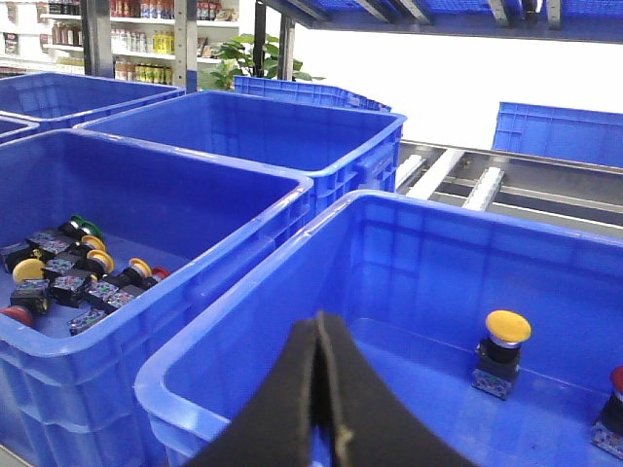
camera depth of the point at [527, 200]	101.0 cm.
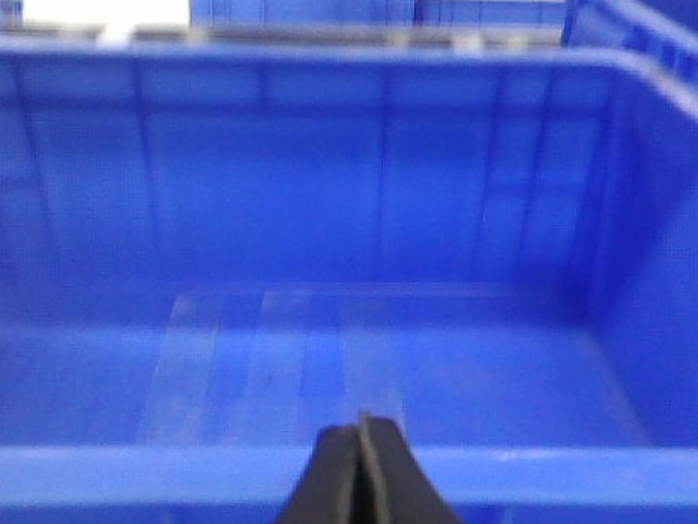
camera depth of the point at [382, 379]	41.7 cm.
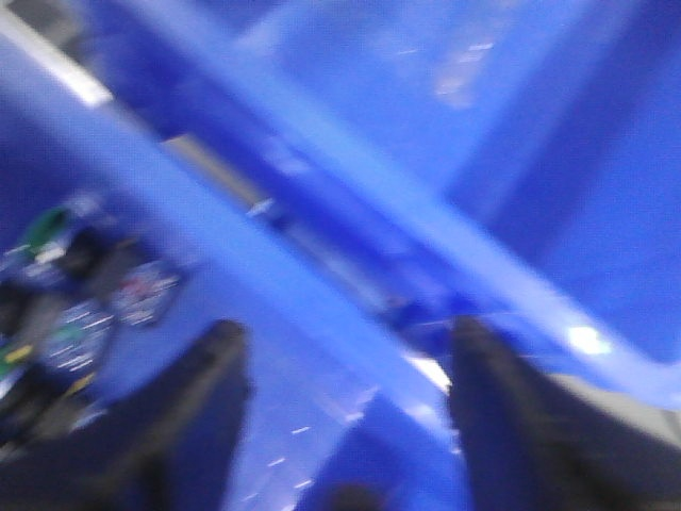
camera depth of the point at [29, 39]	17.8 cm.
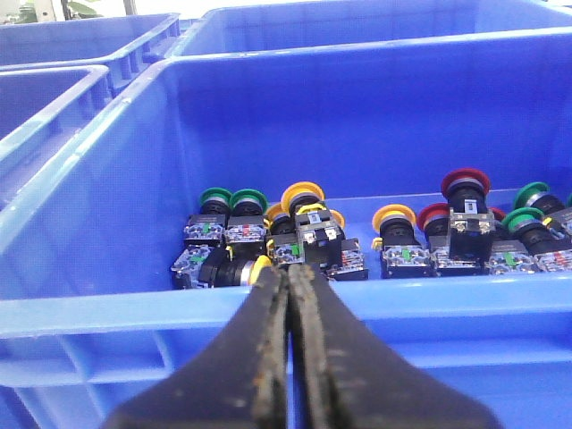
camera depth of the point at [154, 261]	32.4 cm.
